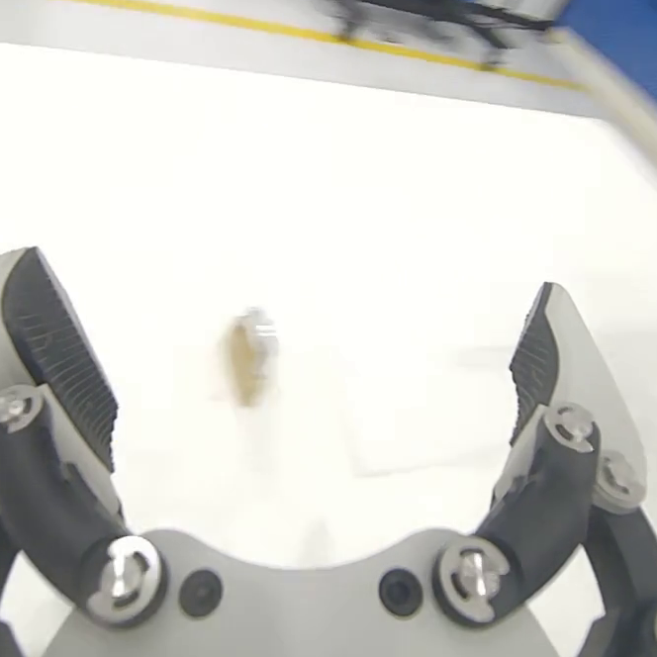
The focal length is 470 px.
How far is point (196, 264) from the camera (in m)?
0.327
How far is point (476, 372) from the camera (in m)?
0.358
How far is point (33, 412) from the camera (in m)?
0.076
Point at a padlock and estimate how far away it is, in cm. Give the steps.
Position in the image: (247, 359)
Endpoints: (250, 308), (250, 407)
Apparent span = 407 - 308 = 99 px
Actual span: about 6.1 cm
Distance from the camera = focal length * actual span / apparent span = 470 * 6.1 / 99 = 29.0 cm
